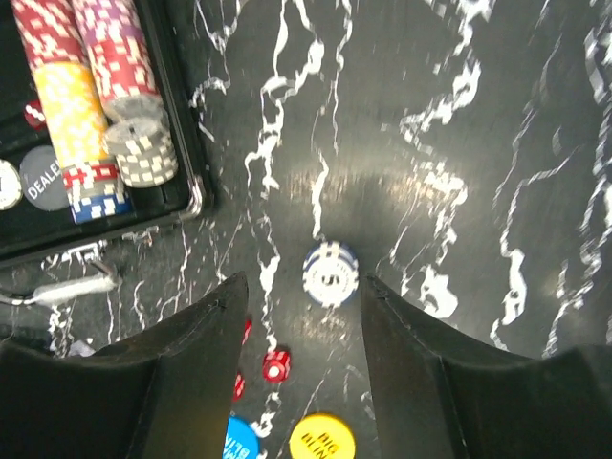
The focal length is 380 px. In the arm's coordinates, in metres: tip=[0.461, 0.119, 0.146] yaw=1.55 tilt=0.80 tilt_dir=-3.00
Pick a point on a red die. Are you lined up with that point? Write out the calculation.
Red die: at (277, 360)
Spot straight below the gripper: (333, 247)
Offset right in the image ≈ -0.039 m
Offset up in the image ≈ -0.086 m
Image right, in the arm's axes = (cos(yaw), sin(yaw)) = (cos(1.55), sin(1.55)) = (0.021, 1.000)
Image up, in the arm's axes = (-sin(yaw), cos(yaw)) = (-1.000, 0.021)
Move = offset right * image right + offset up * image up = -0.039 * (0.021, 1.000) + (-0.086) * (-1.000, 0.021) = (0.085, -0.041) m
Goal = tip + move = (0.461, 0.119) + (0.085, -0.041) = (0.546, 0.078) m
Length of the move = sqrt(0.085^2 + (-0.041)^2) = 0.094 m
Lined up (within 0.02 m)? 0.094 >= 0.02, so no
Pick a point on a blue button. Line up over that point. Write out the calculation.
Blue button: at (241, 439)
Spot straight below the gripper: (333, 247)
Offset right in the image ≈ -0.072 m
Offset up in the image ≈ -0.159 m
Image right, in the arm's axes = (cos(yaw), sin(yaw)) = (cos(1.55), sin(1.55)) = (0.021, 1.000)
Image up, in the arm's axes = (-sin(yaw), cos(yaw)) = (-1.000, 0.021)
Move = offset right * image right + offset up * image up = -0.072 * (0.021, 1.000) + (-0.159) * (-1.000, 0.021) = (0.157, -0.075) m
Goal = tip + move = (0.461, 0.119) + (0.157, -0.075) = (0.618, 0.044) m
Length of the move = sqrt(0.157^2 + (-0.075)^2) = 0.174 m
Lined up already (within 0.02 m)? 0.174 >= 0.02, so no
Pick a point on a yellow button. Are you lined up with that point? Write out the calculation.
Yellow button: at (319, 437)
Spot straight below the gripper: (333, 247)
Offset right in the image ≈ -0.009 m
Offset up in the image ≈ -0.150 m
Image right, in the arm's axes = (cos(yaw), sin(yaw)) = (cos(1.55), sin(1.55)) = (0.021, 1.000)
Image up, in the arm's axes = (-sin(yaw), cos(yaw)) = (-1.000, 0.021)
Move = offset right * image right + offset up * image up = -0.009 * (0.021, 1.000) + (-0.150) * (-1.000, 0.021) = (0.150, -0.012) m
Goal = tip + move = (0.461, 0.119) + (0.150, -0.012) = (0.611, 0.107) m
Length of the move = sqrt(0.150^2 + (-0.012)^2) = 0.150 m
Lined up (within 0.02 m)? 0.150 >= 0.02, so no
